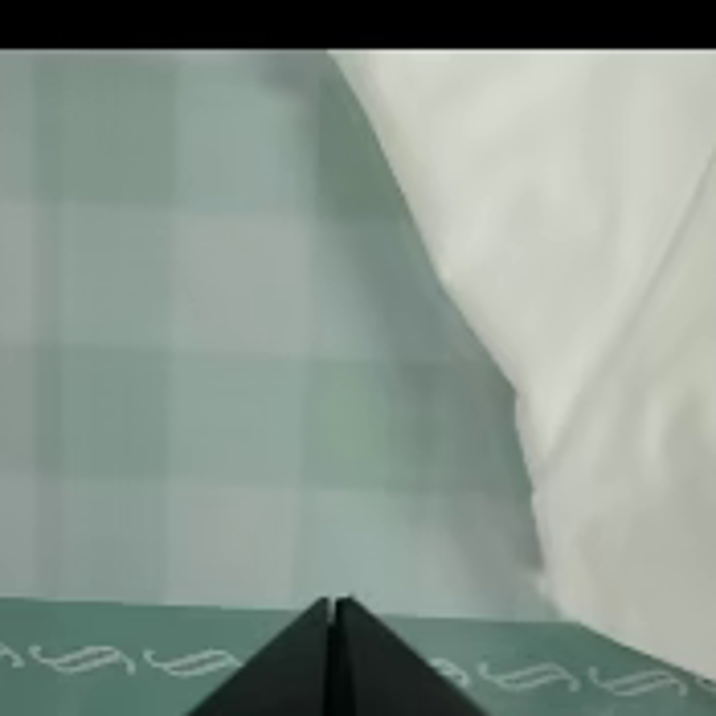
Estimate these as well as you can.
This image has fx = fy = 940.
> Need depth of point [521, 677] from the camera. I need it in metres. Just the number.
0.312
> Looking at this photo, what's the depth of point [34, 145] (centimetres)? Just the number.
28.1
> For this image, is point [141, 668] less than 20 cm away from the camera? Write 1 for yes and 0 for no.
0
